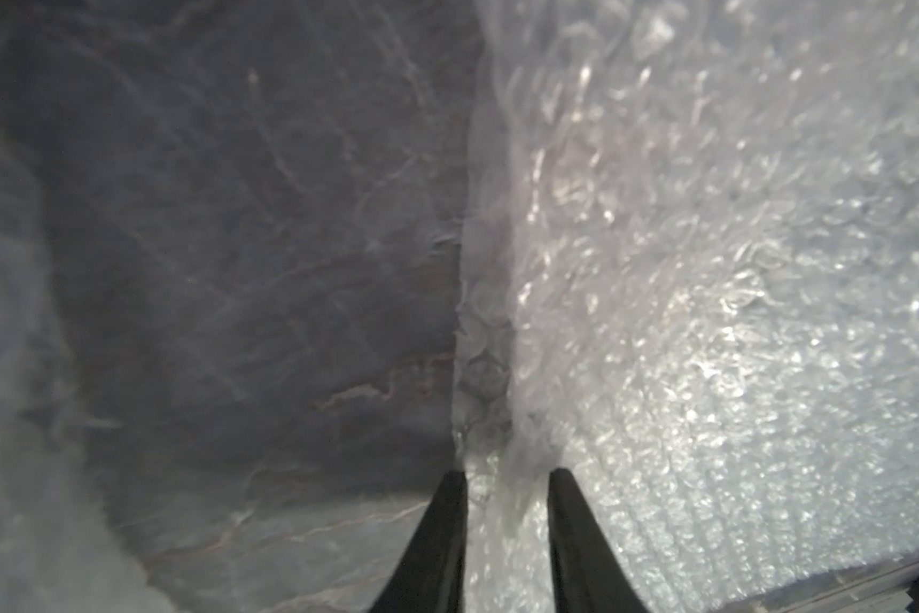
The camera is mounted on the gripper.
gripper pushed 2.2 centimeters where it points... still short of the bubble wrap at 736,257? no
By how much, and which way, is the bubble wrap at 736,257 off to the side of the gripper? right 5 centimeters
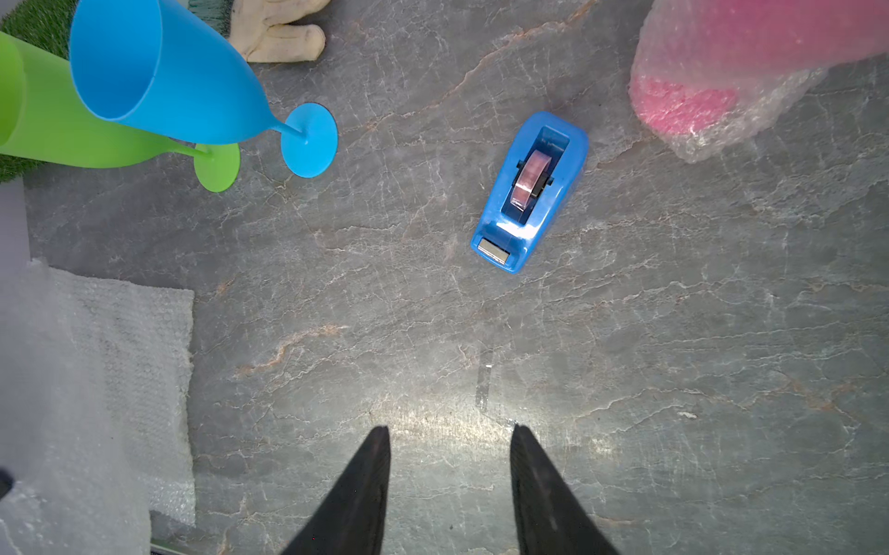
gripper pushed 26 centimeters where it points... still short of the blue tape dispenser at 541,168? no
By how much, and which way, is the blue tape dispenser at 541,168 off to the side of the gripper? right 7 centimeters
